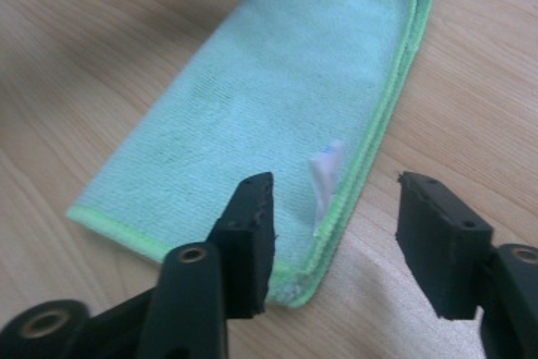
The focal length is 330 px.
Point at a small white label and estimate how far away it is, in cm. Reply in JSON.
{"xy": [326, 162], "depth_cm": 16.1}
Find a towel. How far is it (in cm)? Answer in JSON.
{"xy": [286, 87], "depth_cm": 18.7}
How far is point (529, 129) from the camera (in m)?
0.170
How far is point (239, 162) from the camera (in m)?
0.167
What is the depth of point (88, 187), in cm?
16.3
